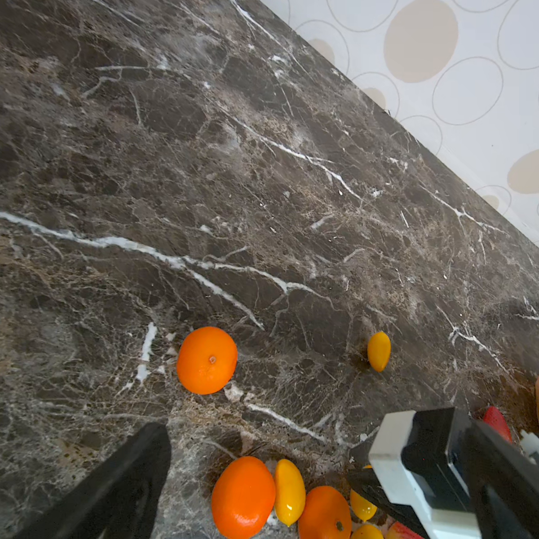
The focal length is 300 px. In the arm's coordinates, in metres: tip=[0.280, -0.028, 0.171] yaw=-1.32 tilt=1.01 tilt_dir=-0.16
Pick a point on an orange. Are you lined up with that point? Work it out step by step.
Orange: at (244, 491)
Going straight down, the gripper lands at: (189, 428)
Offset right in the image: about 0.034 m
Offset up in the image: about -0.035 m
Image right, in the arm's axes = (cos(yaw), sin(yaw)) = (cos(-1.32), sin(-1.32)) = (0.248, -0.969)
Image up, in the arm's axes = (-sin(yaw), cos(yaw)) = (0.969, 0.248)
Move = offset right * image right + offset up * image up = 0.034 * (0.248, -0.969) + (-0.035) * (0.969, 0.248) = (-0.025, -0.042) m
Target = tip + move = (0.280, -0.028) + (-0.025, -0.042) = (0.255, -0.070) m
Distance to move = sqrt((-0.025)^2 + (-0.042)^2) = 0.049 m
Lined up (within 0.02 m)? 0.049 >= 0.02, so no
